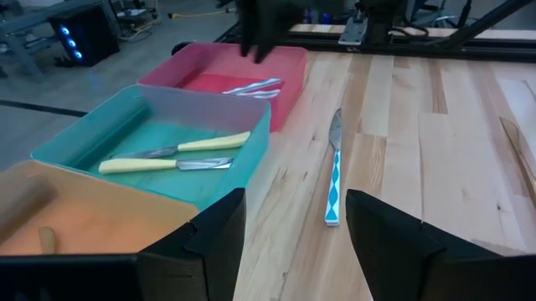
[request] If a cord tied at the lens exactly reached the silver blade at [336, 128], would it be too short for the silver knife at [332, 218]?
[reply] no
[request] Answer true or false: the blue-and-white diamond-patterned handle is to the right of the cream-yellow-handled knife at [231, 141].
[reply] true
[request] In the horizontal range covered by the cream-yellow-handled knife at [231, 141] and the blue-and-white diamond-patterned handle, is the cream-yellow-handled knife at [231, 141] at the right or left end?
[reply] left
[request] Does the silver knife at [332, 218] fail to be nearer the lens than the silver blade?
[reply] no
